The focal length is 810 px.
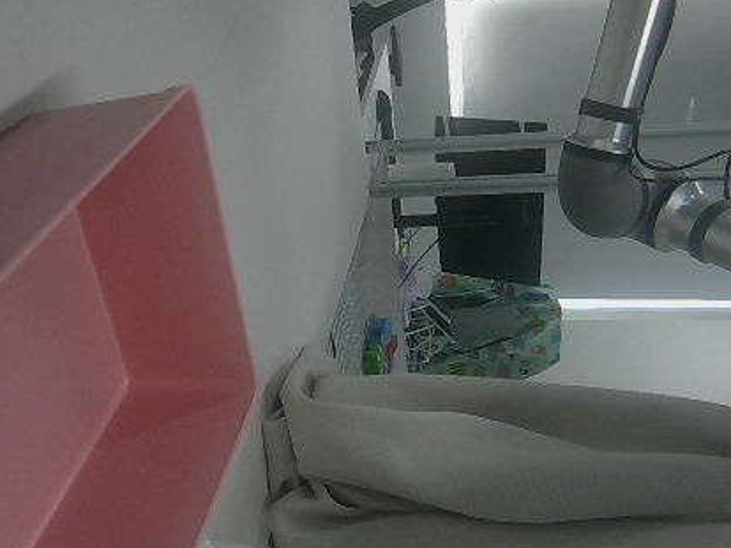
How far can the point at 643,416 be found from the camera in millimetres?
999

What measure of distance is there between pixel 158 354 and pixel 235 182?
322 millimetres

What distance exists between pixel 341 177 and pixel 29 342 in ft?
3.306

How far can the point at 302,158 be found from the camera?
1.176 m

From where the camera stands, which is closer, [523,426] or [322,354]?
[523,426]

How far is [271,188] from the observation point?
1.018 m

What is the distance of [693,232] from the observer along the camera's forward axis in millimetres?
1182

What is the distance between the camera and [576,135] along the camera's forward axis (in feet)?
3.846

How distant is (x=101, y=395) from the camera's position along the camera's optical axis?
572 millimetres

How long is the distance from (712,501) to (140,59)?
0.768 metres

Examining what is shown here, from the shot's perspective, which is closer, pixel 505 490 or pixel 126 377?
pixel 126 377

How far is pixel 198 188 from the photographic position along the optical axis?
52.2cm

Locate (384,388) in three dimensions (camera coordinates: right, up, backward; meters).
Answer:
(0.023, -0.142, -1.015)

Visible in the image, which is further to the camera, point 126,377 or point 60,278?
point 126,377

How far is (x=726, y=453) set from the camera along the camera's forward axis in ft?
3.221

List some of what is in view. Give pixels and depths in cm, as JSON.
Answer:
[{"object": "basket", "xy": [6, 395], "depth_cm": 46.0}]

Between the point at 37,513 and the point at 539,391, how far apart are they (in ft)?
2.238

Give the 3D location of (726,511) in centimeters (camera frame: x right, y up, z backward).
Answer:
(40.4, -26.7, -94.1)
